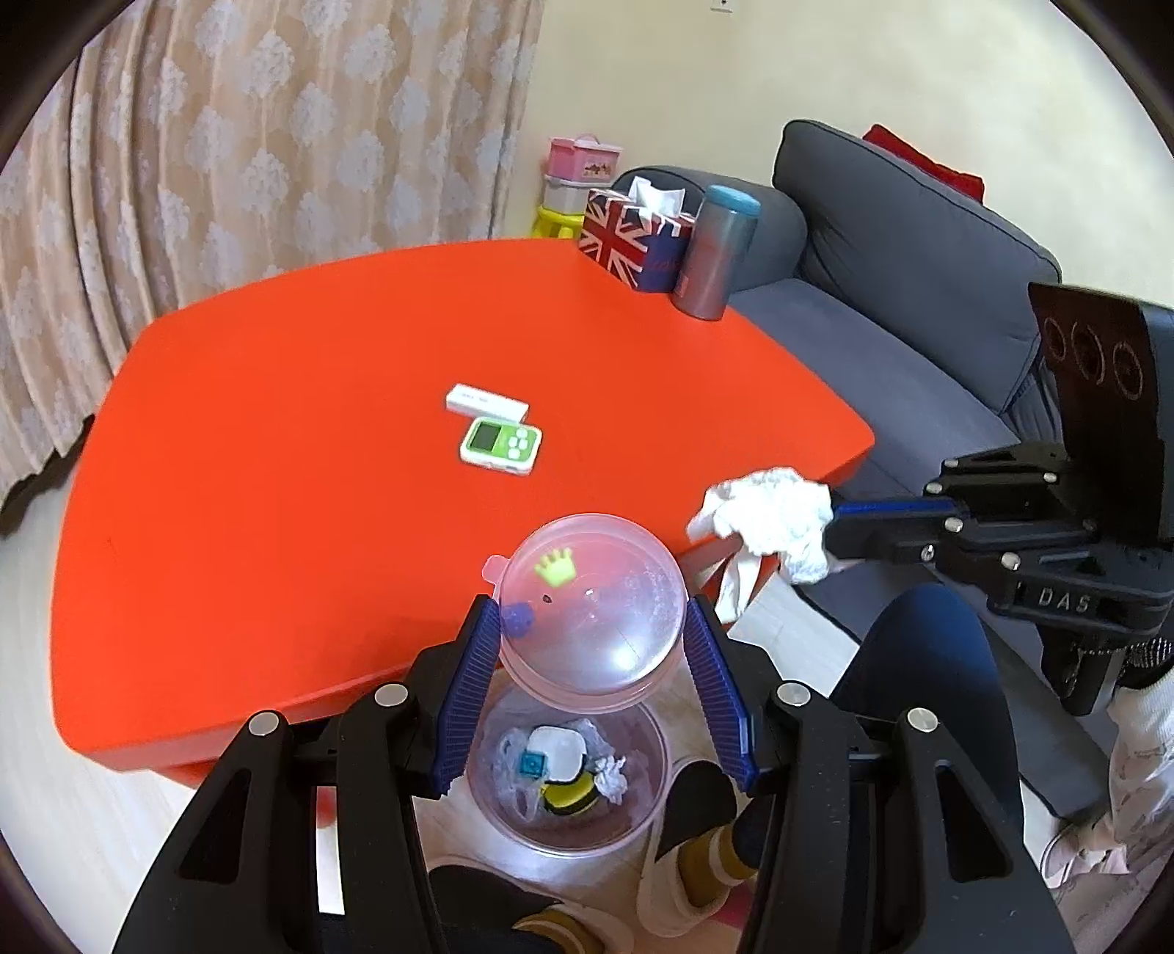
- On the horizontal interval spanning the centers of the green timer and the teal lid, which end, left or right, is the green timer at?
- Left
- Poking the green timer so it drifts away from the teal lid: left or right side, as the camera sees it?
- Right
